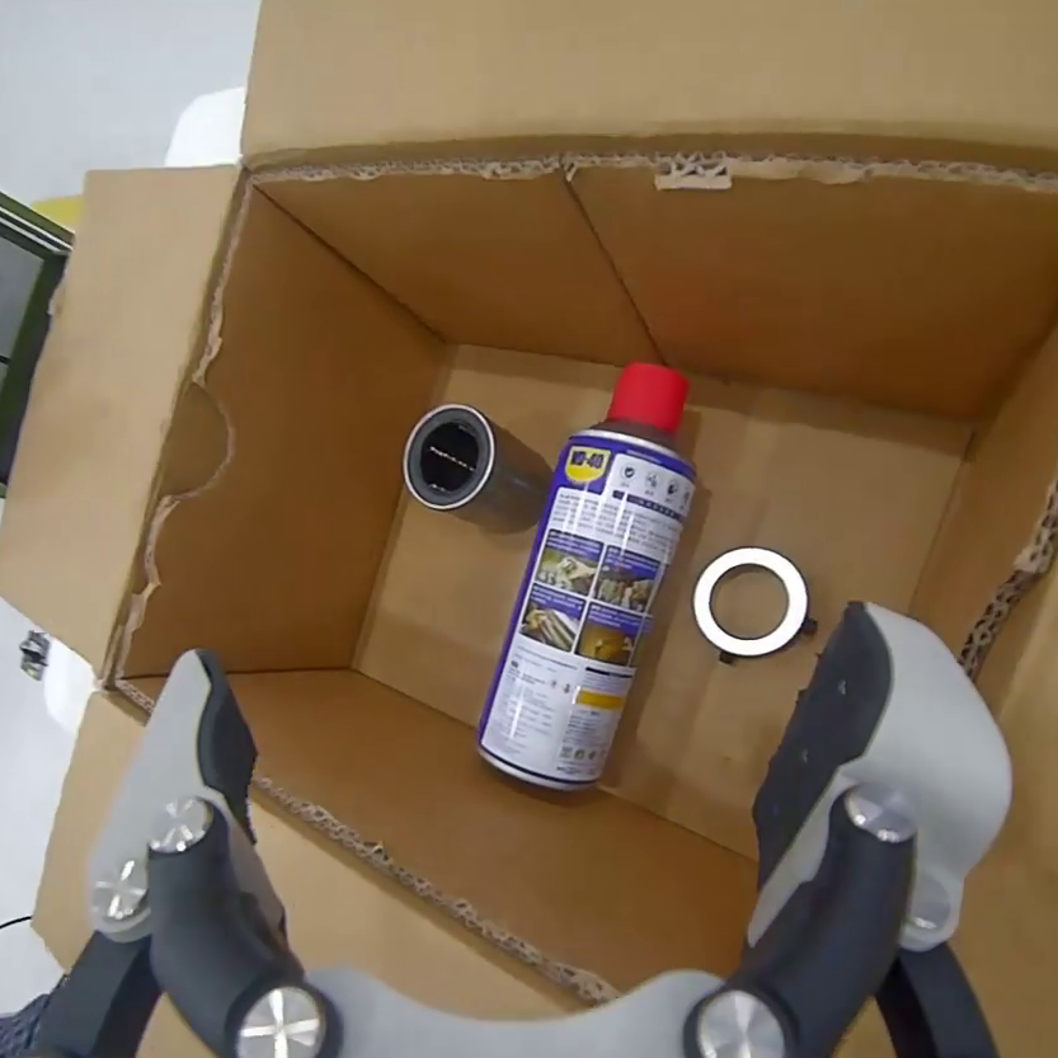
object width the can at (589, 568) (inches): 2
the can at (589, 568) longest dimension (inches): 8
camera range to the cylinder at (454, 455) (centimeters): 30
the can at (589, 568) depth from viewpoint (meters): 0.27
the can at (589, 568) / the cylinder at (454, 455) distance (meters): 0.09
